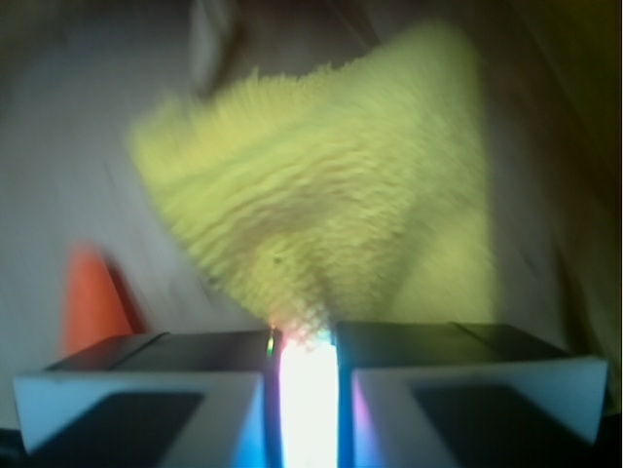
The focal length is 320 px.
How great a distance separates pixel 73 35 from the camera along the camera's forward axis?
0.089m

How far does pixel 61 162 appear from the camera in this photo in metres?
0.084

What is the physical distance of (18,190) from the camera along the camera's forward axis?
81 millimetres

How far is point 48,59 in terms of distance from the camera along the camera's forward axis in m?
0.087

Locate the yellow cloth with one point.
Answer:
(342, 205)

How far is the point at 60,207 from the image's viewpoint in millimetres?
83

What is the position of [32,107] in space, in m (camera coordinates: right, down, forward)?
(-0.075, -0.037, 0.084)

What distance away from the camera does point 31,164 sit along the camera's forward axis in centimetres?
8.3

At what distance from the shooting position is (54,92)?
0.086 m

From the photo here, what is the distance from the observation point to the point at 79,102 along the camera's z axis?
0.287 ft
